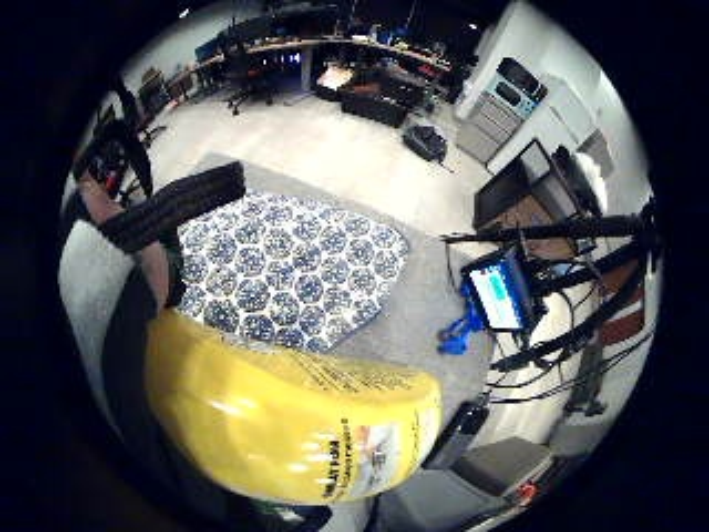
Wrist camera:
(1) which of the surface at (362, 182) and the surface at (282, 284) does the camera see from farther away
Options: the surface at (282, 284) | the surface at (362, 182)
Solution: the surface at (362, 182)
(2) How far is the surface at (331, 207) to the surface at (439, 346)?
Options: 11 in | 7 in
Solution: 11 in
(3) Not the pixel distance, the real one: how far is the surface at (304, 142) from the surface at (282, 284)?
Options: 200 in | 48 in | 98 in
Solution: 48 in
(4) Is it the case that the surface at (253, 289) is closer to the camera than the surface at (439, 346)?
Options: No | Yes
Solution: Yes
